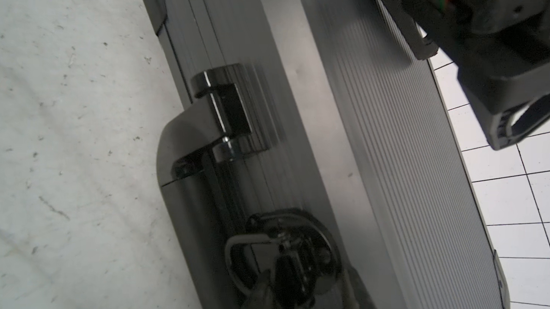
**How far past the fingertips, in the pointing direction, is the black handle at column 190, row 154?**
2.8 cm in the pointing direction.

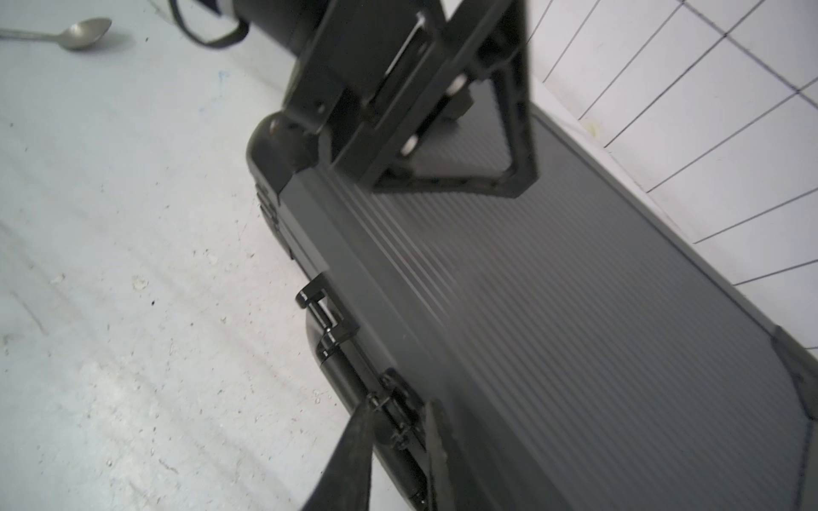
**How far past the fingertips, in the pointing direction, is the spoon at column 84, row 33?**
26.9 cm in the pointing direction.

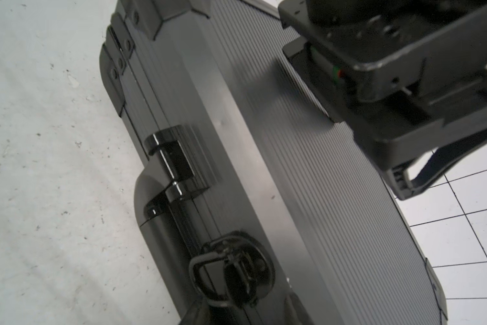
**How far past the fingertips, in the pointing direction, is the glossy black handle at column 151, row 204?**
5.0 cm in the pointing direction.

